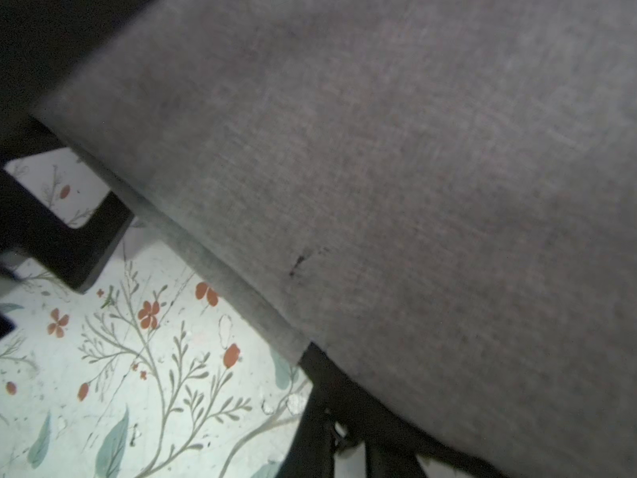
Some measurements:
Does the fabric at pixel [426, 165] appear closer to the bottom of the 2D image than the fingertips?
No.
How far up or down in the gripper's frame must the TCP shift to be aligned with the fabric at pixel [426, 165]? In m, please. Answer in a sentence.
In the tool frame, the vertical correction needed to align with the fabric at pixel [426, 165] is 0.071 m up.
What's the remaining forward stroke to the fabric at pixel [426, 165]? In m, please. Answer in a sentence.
In the gripper's forward direction, the gap from the tips to the fabric at pixel [426, 165] measures 0.011 m.
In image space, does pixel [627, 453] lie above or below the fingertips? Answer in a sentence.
In the image, pixel [627, 453] is below the fingertips.
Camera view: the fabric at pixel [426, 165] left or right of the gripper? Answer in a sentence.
With the gripper as reference, the fabric at pixel [426, 165] sits to the right.
